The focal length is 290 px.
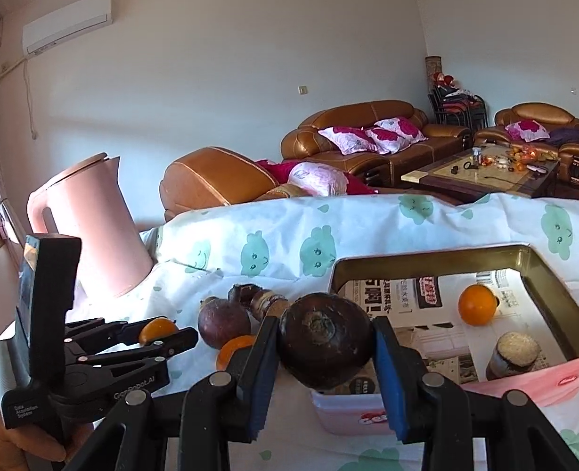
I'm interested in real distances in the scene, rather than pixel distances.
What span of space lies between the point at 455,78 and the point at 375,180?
296.2 centimetres

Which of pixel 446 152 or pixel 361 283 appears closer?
pixel 361 283

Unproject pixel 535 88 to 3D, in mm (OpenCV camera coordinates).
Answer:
(3193, -2076, 2438)

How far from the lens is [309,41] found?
8.522ft

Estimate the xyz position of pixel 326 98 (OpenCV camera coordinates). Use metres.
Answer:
(0.365, -1.496, 2.885)

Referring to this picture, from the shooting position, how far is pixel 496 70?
9.175 feet

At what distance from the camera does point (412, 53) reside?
3.40 meters

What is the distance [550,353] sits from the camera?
0.466ft

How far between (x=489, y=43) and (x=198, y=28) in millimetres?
3766

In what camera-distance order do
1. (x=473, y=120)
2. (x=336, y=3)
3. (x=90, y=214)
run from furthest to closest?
(x=473, y=120), (x=336, y=3), (x=90, y=214)

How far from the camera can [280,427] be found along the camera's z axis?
0.561ft

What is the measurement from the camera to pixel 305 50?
2603 mm

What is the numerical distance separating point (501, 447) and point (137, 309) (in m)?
0.39

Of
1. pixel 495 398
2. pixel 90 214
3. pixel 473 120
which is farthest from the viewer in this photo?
pixel 473 120

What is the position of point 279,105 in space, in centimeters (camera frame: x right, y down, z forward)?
(-12.7, -126.7, 264.1)

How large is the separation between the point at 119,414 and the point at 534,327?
0.28 meters

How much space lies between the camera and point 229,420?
0.205ft

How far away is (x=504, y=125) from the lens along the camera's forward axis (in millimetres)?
2749

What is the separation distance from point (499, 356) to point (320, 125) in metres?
2.74

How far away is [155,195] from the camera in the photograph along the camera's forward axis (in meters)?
2.26

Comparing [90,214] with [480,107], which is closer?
[90,214]

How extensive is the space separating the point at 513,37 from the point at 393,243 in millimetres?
4483

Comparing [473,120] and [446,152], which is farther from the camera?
[473,120]
